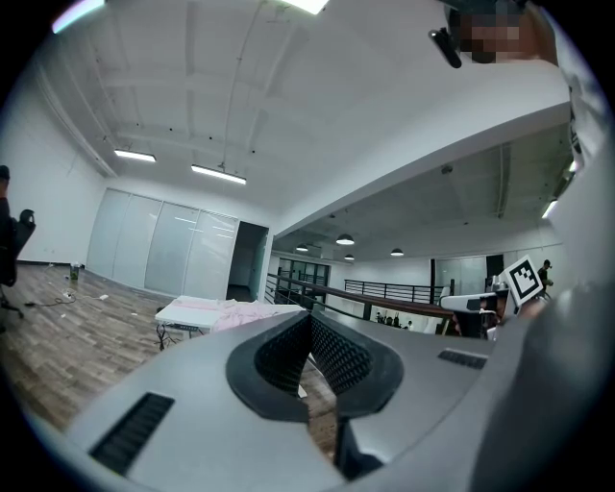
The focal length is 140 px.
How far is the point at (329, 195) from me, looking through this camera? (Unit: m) That's 2.098 m.
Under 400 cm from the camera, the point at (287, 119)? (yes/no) Yes.
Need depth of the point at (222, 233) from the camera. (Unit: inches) I'd say 142.5 in.
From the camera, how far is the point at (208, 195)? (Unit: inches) About 136.5 in.
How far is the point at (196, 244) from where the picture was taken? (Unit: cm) The depth is 322.9 cm.
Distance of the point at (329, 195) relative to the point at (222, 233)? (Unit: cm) Roughly 311.1 cm in a straight line.
